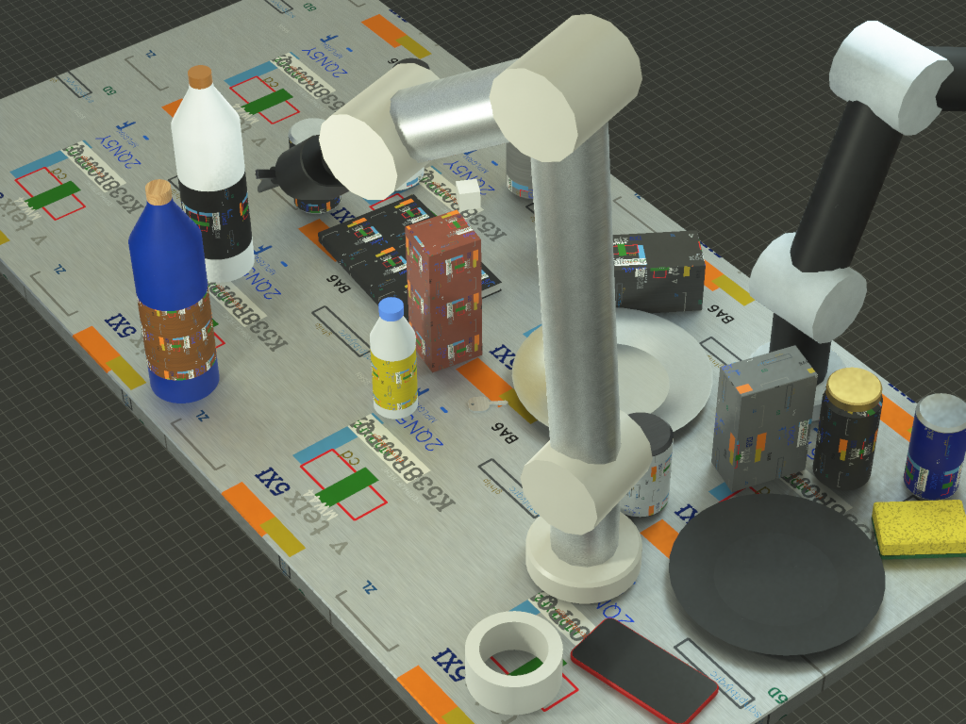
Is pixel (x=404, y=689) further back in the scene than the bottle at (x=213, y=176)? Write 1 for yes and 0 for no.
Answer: 0
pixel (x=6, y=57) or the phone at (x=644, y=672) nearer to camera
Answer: the phone at (x=644, y=672)
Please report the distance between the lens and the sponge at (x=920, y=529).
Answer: approximately 2.5 m
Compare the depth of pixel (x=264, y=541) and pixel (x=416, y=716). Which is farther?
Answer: pixel (x=416, y=716)
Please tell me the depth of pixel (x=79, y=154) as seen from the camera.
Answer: approximately 3.1 m
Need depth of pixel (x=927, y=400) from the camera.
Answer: approximately 2.5 m
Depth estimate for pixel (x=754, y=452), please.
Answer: approximately 2.5 m
